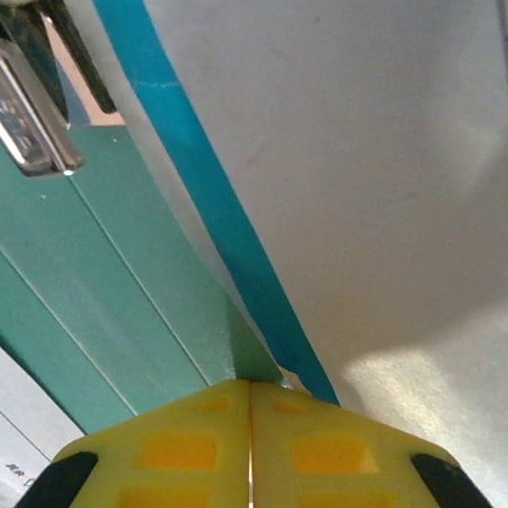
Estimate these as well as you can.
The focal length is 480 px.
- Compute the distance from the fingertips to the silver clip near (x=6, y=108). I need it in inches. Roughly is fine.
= 3
